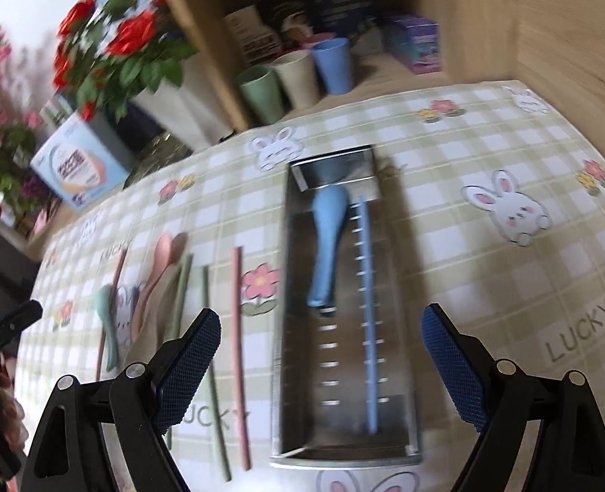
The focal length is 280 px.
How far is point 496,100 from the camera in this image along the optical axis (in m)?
0.33

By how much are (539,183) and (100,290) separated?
23.39 inches

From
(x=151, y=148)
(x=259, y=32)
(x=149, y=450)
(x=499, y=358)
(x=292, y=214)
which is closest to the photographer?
(x=149, y=450)

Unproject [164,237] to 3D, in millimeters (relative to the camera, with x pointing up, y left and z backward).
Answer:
(10, 179, -333)

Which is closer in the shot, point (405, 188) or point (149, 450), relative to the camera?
point (149, 450)

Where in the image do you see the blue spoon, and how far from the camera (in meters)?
(328,246), 0.263 meters

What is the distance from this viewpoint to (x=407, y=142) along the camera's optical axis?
325 mm

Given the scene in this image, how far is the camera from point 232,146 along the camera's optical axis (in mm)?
441

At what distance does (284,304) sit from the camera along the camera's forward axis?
0.21 m

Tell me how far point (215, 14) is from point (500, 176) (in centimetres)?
54.8

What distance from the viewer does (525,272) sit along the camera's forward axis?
19.2cm

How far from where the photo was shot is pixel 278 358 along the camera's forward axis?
0.605 feet

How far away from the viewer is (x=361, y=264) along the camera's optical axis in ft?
0.82

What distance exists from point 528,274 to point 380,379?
0.16 meters

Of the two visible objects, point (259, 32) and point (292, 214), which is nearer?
point (292, 214)

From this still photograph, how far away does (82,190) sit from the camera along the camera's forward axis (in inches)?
23.60

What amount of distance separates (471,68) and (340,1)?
0.35 metres

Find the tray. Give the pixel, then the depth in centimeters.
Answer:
(346, 450), 16.4 centimeters

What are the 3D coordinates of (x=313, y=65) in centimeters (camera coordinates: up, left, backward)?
(33.0, -1.6, -43.6)
